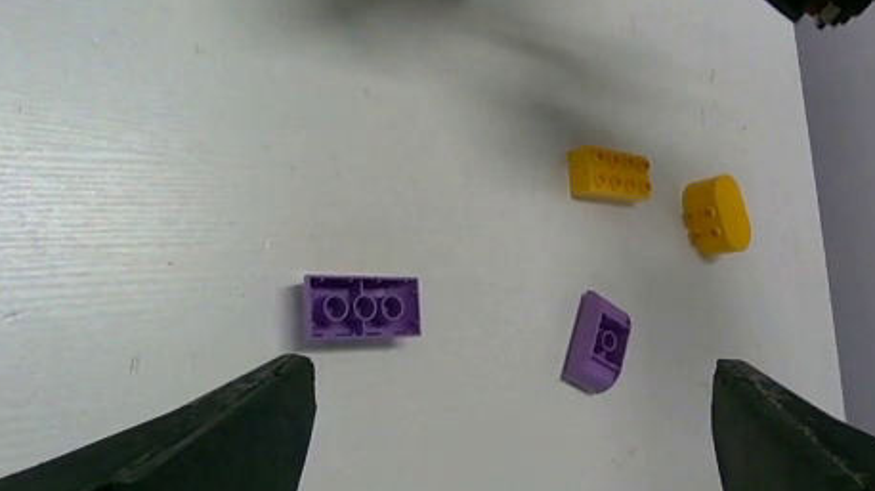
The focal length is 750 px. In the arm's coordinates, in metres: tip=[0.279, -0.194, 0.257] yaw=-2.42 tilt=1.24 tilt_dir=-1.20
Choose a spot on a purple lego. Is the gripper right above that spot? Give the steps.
Purple lego: at (602, 325)
Spot straight below the gripper: (130, 415)
Offset right in the image ≈ 0.279 m
Offset up in the image ≈ 0.069 m
Image right, in the arm's axes = (cos(yaw), sin(yaw)) = (cos(-2.42), sin(-2.42)) = (-0.751, -0.661)
Image up, in the arm's axes = (-sin(yaw), cos(yaw)) = (0.661, -0.751)
Move = offset right · image right + offset up · image up = 0.279 · (-0.751, -0.661) + 0.069 · (0.661, -0.751) = (-0.164, -0.236) m
Target = tip + move = (0.279, -0.194) + (-0.164, -0.236) = (0.115, -0.430) m
Distance to move = √((-0.164)² + (-0.236)²) = 0.287 m
Lined up (within 0.02 m)? 0.287 ≥ 0.02, so no
